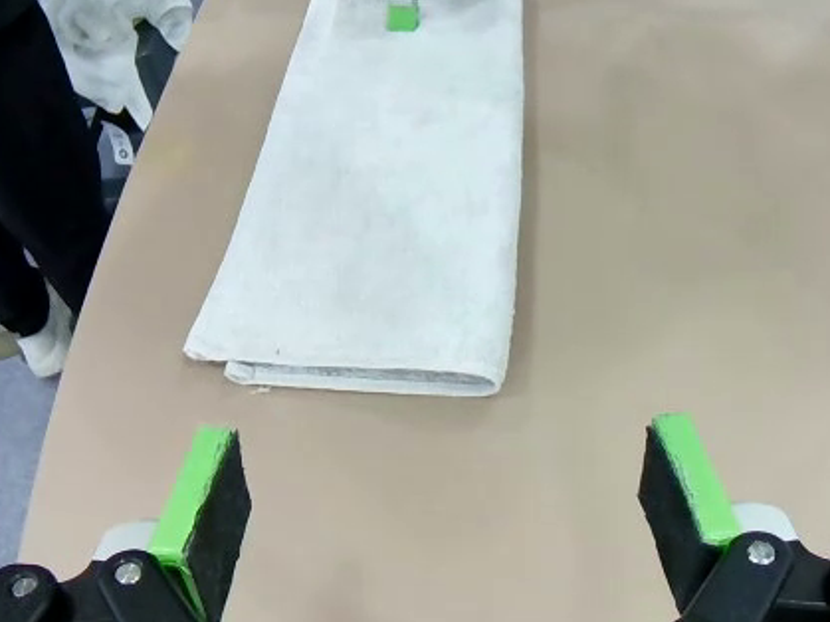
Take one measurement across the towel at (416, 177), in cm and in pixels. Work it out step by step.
True size: about 17.2 cm
Edge pixels: (256, 168), (519, 183)
Size in the image = sqrt((519 - 256)^2 + (183 - 168)^2) = 263 px
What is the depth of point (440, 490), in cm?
33.9
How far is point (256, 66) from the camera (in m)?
0.527
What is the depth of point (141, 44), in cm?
129.2
